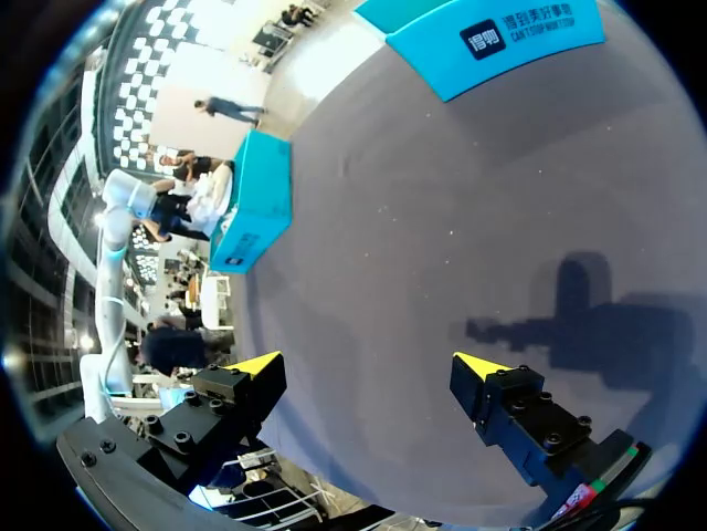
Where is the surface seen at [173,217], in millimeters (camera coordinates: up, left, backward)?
(168, 601, -513)

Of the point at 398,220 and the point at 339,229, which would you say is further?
the point at 339,229

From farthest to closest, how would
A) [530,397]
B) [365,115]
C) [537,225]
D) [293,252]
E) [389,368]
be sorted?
1. [293,252]
2. [365,115]
3. [389,368]
4. [537,225]
5. [530,397]

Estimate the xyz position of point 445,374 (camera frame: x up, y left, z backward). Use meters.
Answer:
(-0.123, -0.092, -0.249)

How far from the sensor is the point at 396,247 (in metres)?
0.315

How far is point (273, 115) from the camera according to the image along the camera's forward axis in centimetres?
337.7

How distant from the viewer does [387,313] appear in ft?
1.038

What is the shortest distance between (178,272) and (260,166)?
274.28 inches

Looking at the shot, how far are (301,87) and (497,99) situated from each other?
3927mm

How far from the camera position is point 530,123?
18.6cm

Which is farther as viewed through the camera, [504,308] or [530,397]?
[504,308]

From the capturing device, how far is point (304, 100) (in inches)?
100.36

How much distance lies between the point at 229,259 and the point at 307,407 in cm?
47.5

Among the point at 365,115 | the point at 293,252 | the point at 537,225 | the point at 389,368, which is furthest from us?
the point at 293,252

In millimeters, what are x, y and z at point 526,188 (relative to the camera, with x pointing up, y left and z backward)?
(91, -171, -199)

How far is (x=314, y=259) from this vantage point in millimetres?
445

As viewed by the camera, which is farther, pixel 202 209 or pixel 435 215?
pixel 202 209

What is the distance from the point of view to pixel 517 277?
20.5 cm

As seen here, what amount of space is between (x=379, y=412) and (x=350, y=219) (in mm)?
313

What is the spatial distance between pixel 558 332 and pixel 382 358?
23.2cm

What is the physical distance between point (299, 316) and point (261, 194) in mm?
295

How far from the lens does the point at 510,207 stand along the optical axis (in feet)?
0.696

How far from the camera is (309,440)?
432mm
